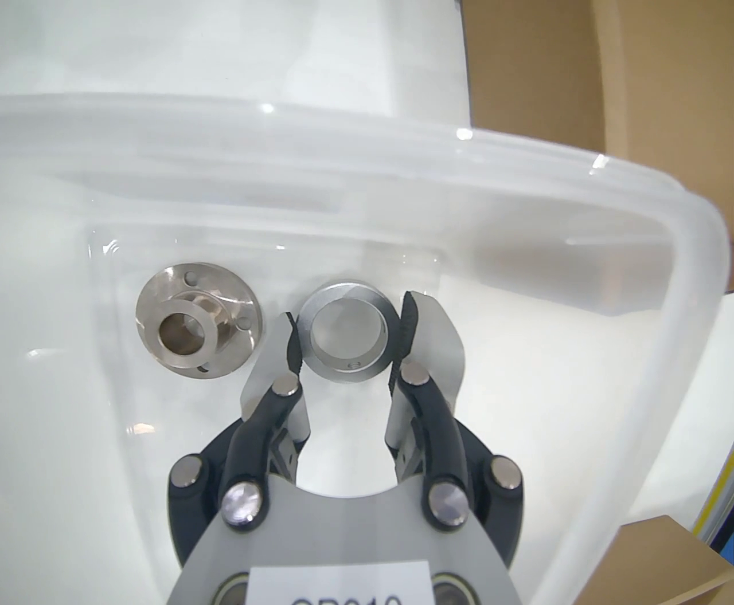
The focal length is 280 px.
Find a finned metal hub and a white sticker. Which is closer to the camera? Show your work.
Finned metal hub: at (197, 315), depth ≈ 12.2 cm
White sticker: at (403, 582), depth ≈ 4.7 cm
Compare the depths: 4.7 < 12.2
Closer to the camera: white sticker
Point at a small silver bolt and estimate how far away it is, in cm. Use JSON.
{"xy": [447, 498], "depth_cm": 5.6}
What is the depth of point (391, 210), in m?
0.136
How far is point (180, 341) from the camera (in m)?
0.129
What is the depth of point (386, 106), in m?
0.126
